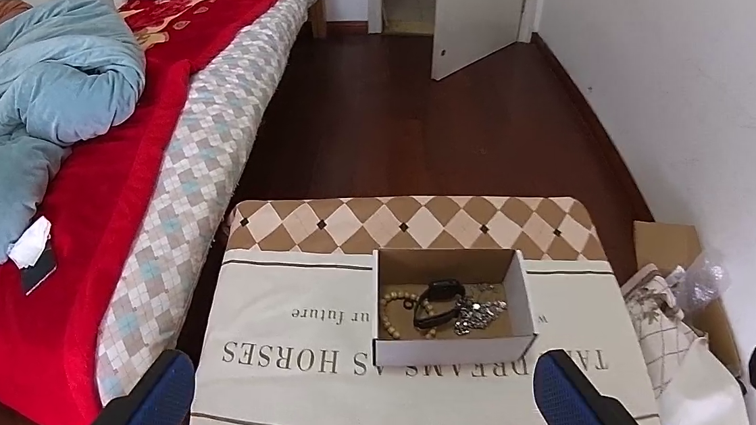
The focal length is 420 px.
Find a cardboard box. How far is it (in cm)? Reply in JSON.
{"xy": [409, 271], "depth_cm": 52.8}
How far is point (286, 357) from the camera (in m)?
0.482
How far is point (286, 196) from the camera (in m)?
1.317
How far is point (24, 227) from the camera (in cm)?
53.3
